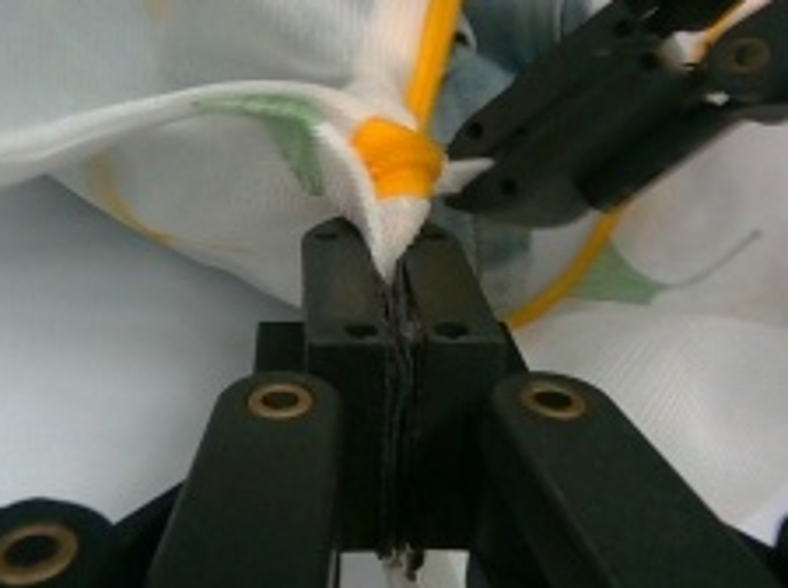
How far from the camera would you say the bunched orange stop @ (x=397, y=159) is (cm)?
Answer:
10.5
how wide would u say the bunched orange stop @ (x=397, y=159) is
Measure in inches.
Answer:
0.5
